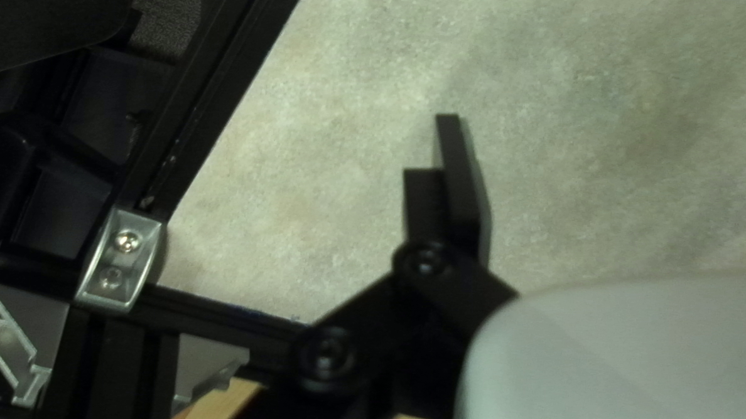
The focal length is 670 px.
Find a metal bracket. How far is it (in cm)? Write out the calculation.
Location: (118, 263)
Endpoints: (103, 310), (137, 213)
Size in pixels = √((137 - 103)² + (310 - 213)²) = 103 px
Actual size ≈ 3.5 cm
Distance = focal length × actual size / size in pixels = 670 × 3.5 / 103 = 22.8 cm
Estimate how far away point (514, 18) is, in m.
0.223
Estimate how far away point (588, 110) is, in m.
0.250
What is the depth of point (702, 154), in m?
0.274
